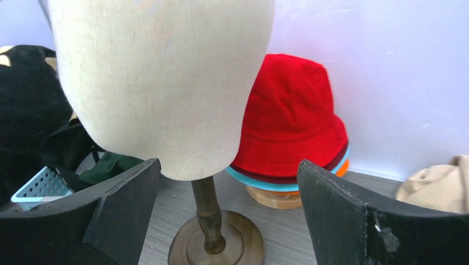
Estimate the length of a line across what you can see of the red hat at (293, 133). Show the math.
Actual span ≈ 18.4 cm
Edge pixels: (283, 176), (312, 61)
Span in pixels = √((312 − 283)² + (176 − 61)²) = 119 px
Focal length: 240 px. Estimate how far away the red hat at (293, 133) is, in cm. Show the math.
Distance from the camera = focal length × actual span ÷ span in pixels = 240 × 18.4 ÷ 119 = 37.1 cm
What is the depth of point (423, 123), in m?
0.449
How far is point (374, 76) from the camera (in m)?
0.448
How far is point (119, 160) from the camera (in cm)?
45.0
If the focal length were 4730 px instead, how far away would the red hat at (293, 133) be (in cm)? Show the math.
Distance from the camera = focal length × actual span ÷ span in pixels = 4730 × 18.4 ÷ 119 = 731.4 cm
